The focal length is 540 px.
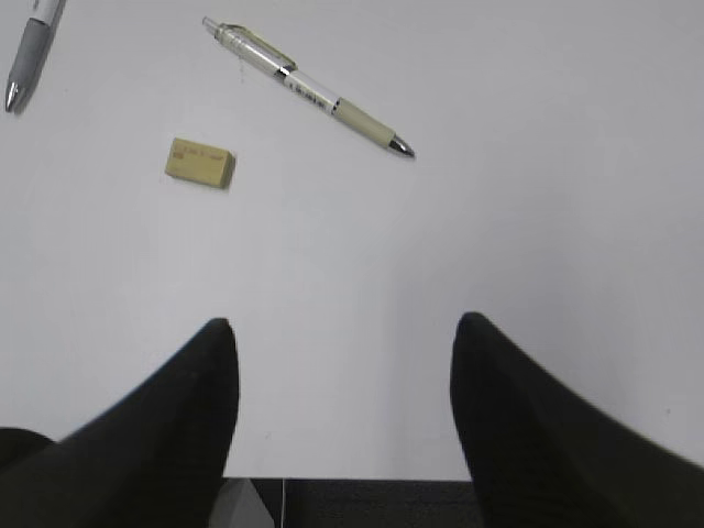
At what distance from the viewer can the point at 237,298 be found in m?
0.310

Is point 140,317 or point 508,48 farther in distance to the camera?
point 508,48

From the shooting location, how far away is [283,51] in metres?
0.324

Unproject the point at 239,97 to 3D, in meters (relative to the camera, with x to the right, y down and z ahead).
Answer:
(-0.068, -0.087, 0.321)

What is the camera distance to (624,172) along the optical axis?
1.077 ft

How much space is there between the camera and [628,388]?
1.042 feet

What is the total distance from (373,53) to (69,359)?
9.77 inches

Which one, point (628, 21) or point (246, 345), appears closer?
point (246, 345)

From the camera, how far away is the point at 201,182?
305mm

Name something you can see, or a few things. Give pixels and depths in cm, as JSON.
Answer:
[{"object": "eraser", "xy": [198, 161], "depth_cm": 30.5}]

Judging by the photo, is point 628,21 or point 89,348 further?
point 628,21

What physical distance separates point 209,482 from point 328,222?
0.225 metres

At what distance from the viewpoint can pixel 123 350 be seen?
0.305m

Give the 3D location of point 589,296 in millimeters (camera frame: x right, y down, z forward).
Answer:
(139, 31, 321)

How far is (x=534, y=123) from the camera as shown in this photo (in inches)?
12.92

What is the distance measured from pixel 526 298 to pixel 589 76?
0.465ft

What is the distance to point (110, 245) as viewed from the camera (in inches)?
12.19

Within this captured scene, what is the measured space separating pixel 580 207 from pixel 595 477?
0.286m
